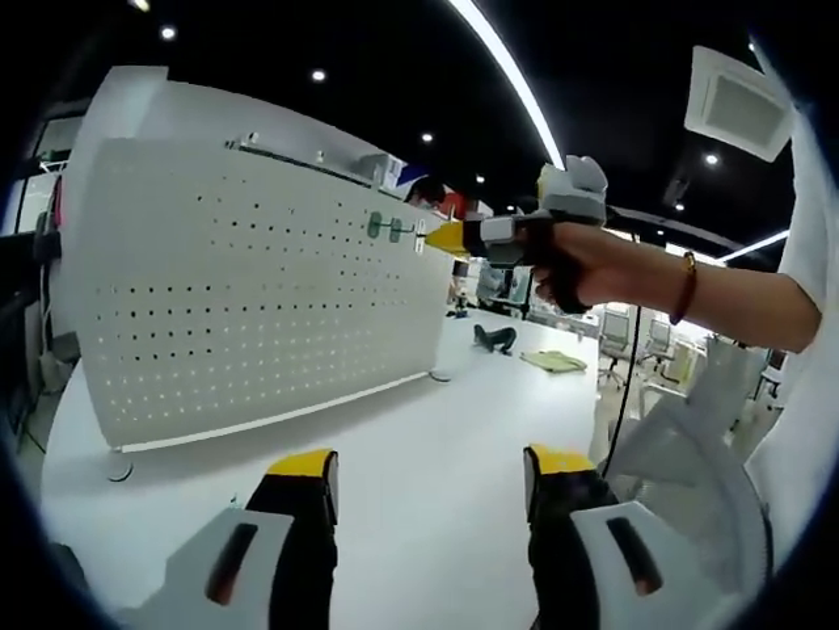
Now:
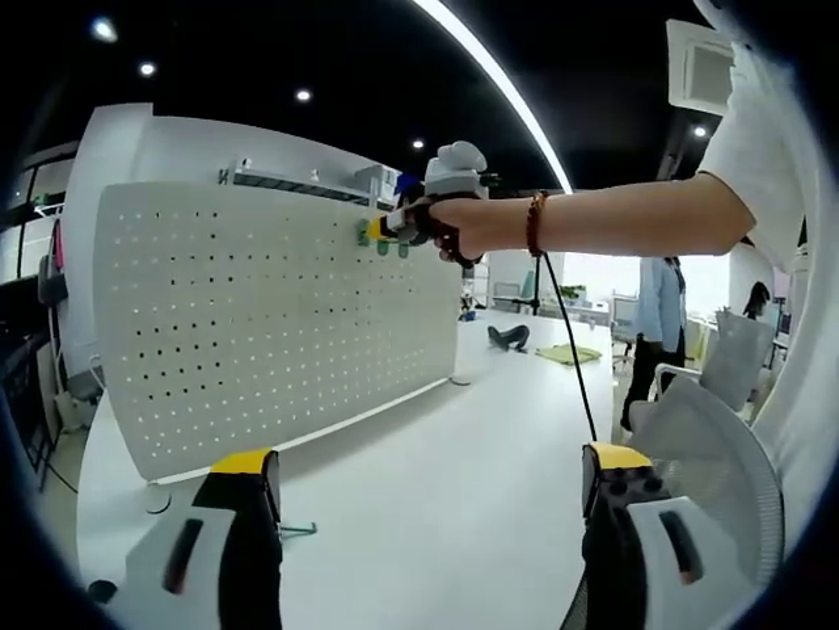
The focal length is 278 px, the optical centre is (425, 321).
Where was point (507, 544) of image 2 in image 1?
[470, 553]
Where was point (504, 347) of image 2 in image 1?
[488, 347]
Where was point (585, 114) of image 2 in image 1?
[598, 127]
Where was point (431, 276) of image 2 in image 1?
[425, 267]
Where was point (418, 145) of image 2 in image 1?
[427, 138]
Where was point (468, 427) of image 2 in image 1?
[443, 425]
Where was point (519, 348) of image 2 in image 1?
[504, 350]
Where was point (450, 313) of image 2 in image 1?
[438, 307]
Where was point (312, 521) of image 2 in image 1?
hidden
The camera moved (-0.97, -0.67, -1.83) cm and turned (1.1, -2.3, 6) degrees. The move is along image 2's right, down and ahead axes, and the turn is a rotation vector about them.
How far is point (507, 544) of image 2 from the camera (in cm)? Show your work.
Same point in image 1: (470, 553)
Lens distortion: too large to triangulate
Depth by eye ~ 21.6 cm
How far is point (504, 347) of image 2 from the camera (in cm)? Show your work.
Same point in image 1: (488, 347)
Lens distortion: small
Corrected for the turn = (488, 347) rotated by (-1.1, 2.3, -6) degrees = (503, 345)
Parallax in y = 345 - 347 = -2 px, too small to triangulate
Depth by eye ~ 100.6 cm
